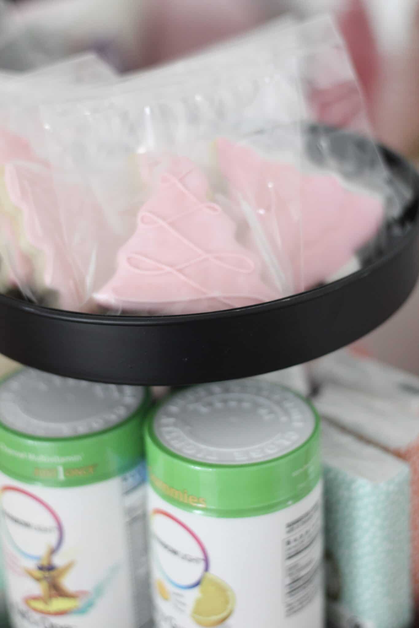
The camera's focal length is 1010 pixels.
Range to the green plastic rim of bottle @ column 234, row 478? Round it. Answer in a sentence.

It's roughly 17 in from the lens.

What's the distance to the pink frosted cookie @ column 183, row 254 from the camera position? Round it. Answer in a sentence.

I'd say 16 in.

What's the depth of the spot at column 300, row 474 in this frame? Round it. Tell me briefly.

17 in or so.

